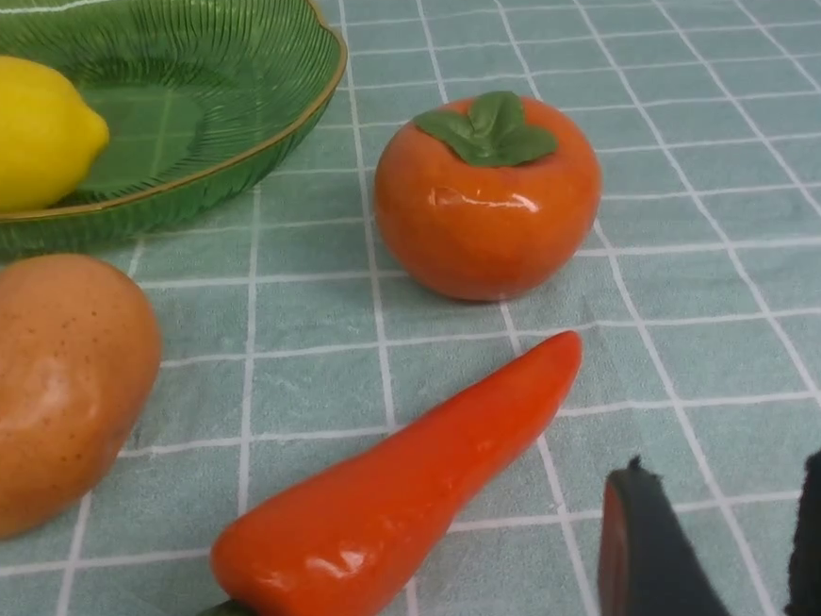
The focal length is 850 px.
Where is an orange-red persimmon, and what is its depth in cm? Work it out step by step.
Pixel: (486, 208)
Edges: (381, 235), (597, 160)
Apparent size = √((597 − 381)² + (235 − 160)²) = 229 px
Actual size ≈ 8.3 cm
Depth = focal length × actual size ÷ apparent size = 850 × 8.3 ÷ 229 = 30.8 cm
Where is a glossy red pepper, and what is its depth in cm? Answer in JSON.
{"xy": [397, 480], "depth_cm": 23.4}
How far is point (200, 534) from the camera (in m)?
0.259
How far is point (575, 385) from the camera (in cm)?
29.9
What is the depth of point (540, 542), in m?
0.253
